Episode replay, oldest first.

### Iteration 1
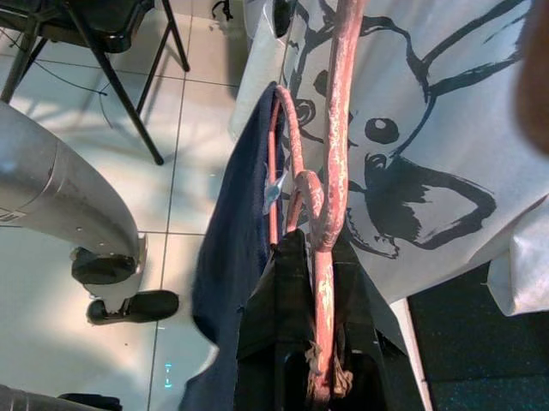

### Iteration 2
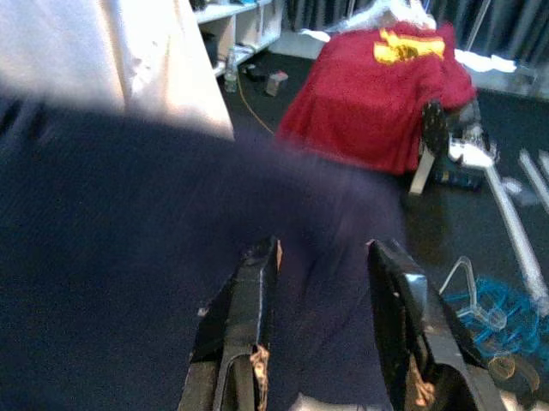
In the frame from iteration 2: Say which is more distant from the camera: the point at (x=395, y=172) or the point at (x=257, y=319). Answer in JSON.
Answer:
{"result": "point at (x=395, y=172)"}
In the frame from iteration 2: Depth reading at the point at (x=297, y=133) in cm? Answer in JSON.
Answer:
{"result_cm": 118.5}
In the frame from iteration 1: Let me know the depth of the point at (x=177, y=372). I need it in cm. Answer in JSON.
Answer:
{"result_cm": 74.2}
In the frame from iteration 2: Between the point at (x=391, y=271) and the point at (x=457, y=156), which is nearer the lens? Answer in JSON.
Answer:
{"result": "point at (x=391, y=271)"}
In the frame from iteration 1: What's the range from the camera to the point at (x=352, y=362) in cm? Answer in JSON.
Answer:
{"result_cm": 6.2}
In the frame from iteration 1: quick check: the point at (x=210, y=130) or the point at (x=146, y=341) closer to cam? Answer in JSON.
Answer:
{"result": "point at (x=146, y=341)"}
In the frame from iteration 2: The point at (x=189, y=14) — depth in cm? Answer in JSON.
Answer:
{"result_cm": 30.1}
